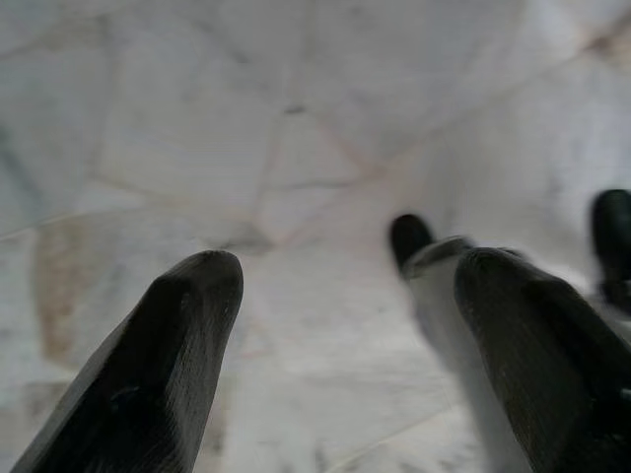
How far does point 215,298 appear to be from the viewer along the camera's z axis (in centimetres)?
8.1

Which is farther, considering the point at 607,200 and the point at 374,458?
the point at 374,458

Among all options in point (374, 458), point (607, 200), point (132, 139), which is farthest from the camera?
point (132, 139)

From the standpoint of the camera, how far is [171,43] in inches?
30.33

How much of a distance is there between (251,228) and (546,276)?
0.611 meters

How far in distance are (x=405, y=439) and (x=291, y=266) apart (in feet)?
1.157

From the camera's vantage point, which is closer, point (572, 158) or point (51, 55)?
point (572, 158)

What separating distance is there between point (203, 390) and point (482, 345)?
6.2cm

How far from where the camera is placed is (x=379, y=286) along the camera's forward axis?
64.5 centimetres

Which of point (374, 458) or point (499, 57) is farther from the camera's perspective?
point (374, 458)

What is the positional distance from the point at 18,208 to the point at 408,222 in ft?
2.606

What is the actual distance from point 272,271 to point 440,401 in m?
0.350

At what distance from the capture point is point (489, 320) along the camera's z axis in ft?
0.280

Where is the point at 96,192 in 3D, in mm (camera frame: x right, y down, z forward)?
(-444, -87, 795)

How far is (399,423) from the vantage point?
0.672 meters

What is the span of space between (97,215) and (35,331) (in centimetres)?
27.1

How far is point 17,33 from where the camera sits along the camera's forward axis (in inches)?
32.66

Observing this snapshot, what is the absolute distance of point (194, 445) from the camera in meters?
0.074

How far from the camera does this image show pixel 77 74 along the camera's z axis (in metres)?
0.815

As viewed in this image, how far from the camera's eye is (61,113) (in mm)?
822

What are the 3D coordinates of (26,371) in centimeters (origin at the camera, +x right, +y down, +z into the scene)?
(-59.4, 27.4, 81.0)

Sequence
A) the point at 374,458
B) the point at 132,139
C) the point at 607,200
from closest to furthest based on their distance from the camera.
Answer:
1. the point at 607,200
2. the point at 374,458
3. the point at 132,139

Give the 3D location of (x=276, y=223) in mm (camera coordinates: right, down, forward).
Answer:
(-69, -22, 657)
